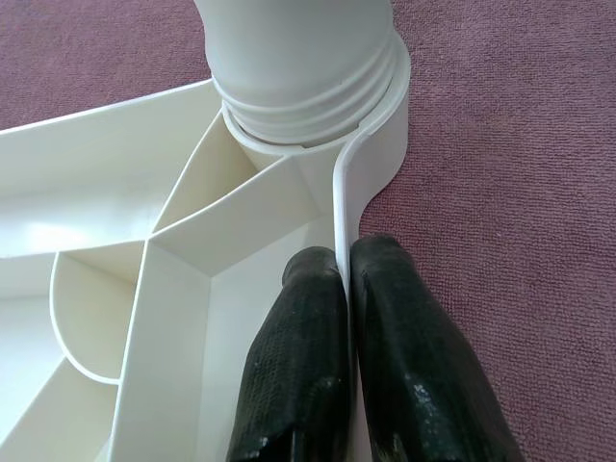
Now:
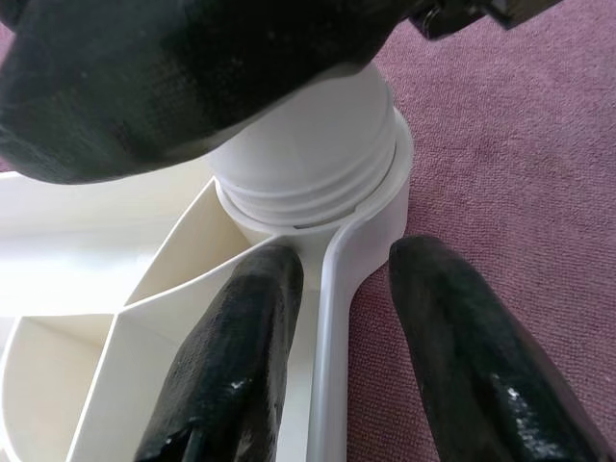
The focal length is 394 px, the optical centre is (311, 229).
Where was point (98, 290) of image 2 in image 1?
[75, 218]
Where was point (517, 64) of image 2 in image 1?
out of view
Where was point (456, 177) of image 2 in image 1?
hidden
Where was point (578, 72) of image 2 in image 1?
out of view
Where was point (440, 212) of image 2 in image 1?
hidden
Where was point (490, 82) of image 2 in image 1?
out of view
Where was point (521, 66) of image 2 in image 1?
out of view
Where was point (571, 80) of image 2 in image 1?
out of view
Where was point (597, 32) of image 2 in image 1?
out of view
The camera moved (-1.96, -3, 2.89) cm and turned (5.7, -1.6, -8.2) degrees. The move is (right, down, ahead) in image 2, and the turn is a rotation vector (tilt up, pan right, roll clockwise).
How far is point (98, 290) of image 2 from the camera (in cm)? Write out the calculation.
Match in image 1: (75, 218)
Lens distortion: small
Without the rotation = (75, 218) rotated by (-5.7, 1.6, 8.2) degrees = (91, 225)
Shift in y = 225 − 290 = -65 px
Pixels from centre = 225 − 229 = -4 px
Depth = (focal length × move down − pixels from centre × move ahead) ÷ shift = (394 × (-3) − (-4) × 2.89) ÷ (-65) = (-1182 − (-11.56)) ÷ (-65) = -1170.44 ÷ (-65) = 18.0 cm
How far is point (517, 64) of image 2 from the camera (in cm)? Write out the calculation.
Match in image 1: out of view, so can't triangulate
Estimated depth ≈ 18.2 cm
